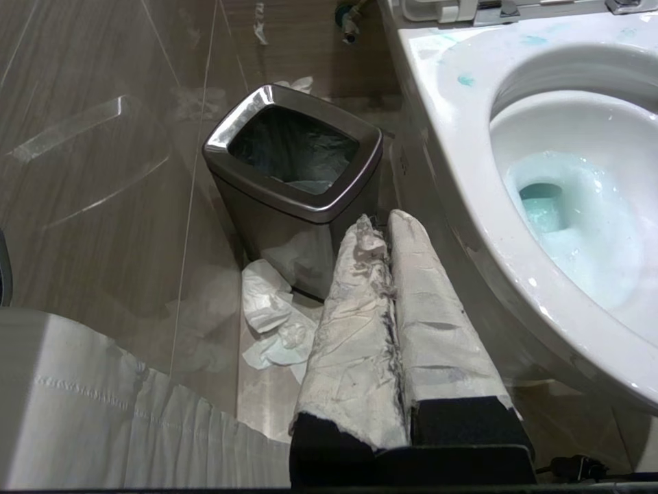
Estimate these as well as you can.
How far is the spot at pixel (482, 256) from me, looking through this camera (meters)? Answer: Around 0.388 m
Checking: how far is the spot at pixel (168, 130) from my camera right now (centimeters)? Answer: Around 54.3 cm
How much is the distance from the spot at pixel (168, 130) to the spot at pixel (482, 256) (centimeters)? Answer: Around 39.4 cm
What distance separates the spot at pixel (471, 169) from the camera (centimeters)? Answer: Around 41.8 cm
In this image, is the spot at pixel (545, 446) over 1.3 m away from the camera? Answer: No
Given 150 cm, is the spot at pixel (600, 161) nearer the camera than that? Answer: Yes
